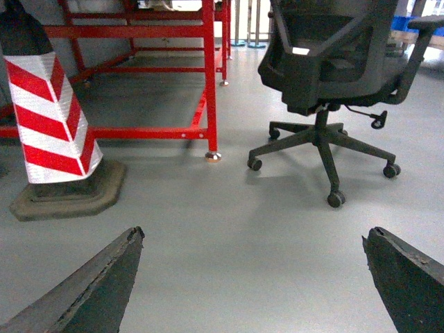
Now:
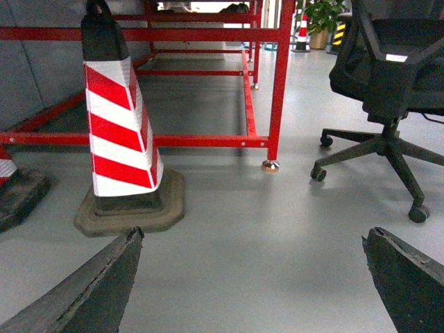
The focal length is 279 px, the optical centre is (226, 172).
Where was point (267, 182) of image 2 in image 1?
[206, 171]
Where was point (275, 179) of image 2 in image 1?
[214, 168]
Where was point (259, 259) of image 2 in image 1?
[174, 240]
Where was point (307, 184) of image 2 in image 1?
[244, 173]
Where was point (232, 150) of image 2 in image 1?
[181, 143]
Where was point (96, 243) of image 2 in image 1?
[28, 227]
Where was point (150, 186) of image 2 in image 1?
[81, 174]
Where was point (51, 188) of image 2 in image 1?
[0, 178]
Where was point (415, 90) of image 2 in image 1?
[322, 81]
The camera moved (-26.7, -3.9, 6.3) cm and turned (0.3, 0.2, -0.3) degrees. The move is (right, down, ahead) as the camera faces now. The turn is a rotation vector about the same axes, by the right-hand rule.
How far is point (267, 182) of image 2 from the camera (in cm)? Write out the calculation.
In image 1: (206, 171)
Lens distortion: small
Corrected for the turn = (206, 171) rotated by (-0.3, -0.2, 0.3) degrees = (205, 172)
Shift in x = 205 - 267 = -62 px
Pixels from centre = 205 - 226 = -21 px
Depth = (focal length * move right - pixels from centre * move ahead) / shift = (279 * (-26.7) - (-21) * 6.3) / (-62) = (-7449.3 - (-132.3)) / (-62) = -7317 / (-62) = 118.0 cm
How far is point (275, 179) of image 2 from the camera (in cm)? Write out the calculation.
In image 1: (214, 168)
Lens distortion: small
Corrected for the turn = (214, 168) rotated by (-0.3, -0.2, 0.3) degrees = (213, 169)
Shift in x = 213 - 275 = -62 px
Pixels from centre = 213 - 226 = -13 px
Depth = (focal length * move right - pixels from centre * move ahead) / shift = (279 * (-26.7) - (-13) * 6.3) / (-62) = (-7449.3 - (-81.9)) / (-62) = -7367.4 / (-62) = 118.8 cm
